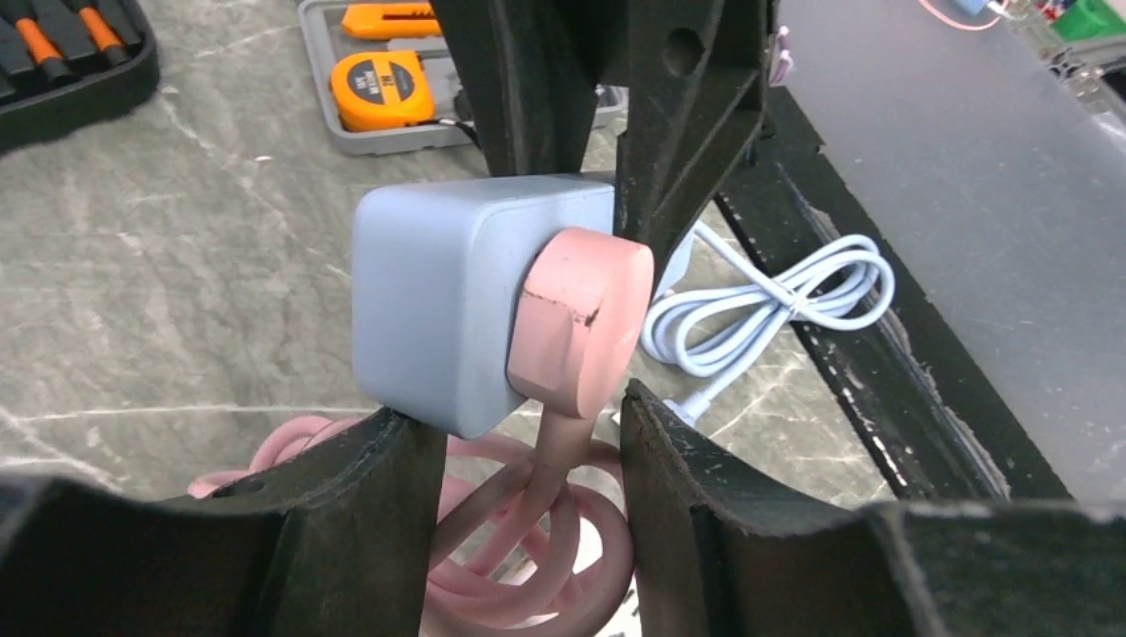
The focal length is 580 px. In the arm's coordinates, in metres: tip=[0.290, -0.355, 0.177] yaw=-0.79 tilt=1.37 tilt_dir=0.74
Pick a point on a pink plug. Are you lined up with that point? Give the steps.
Pink plug: pixel (584, 325)
Going straight down, the gripper lands at: (538, 389)
Error right in the picture ≈ -0.001 m
Error up in the picture ≈ -0.008 m, ignoring height (the point only appears above the landing spot because of the viewpoint)
Picture right, in the arm's axes = (cos(yaw), sin(yaw)) = (cos(-0.79), sin(-0.79)) = (0.704, -0.710)
Picture up, in the arm's axes = (-sin(yaw), cos(yaw)) = (0.710, 0.704)
Move = error right × picture right + error up × picture up = -0.001 × (0.704, -0.710) + (-0.008) × (0.710, 0.704) = (-0.006, -0.005) m
New position = tip + move = (0.290, -0.355) + (-0.006, -0.005) = (0.284, -0.360) m
Length of the move = √((-0.006)² + (-0.005)²) = 0.008 m
Lined up (within 0.02 m)? 0.008 < 0.02, so yes
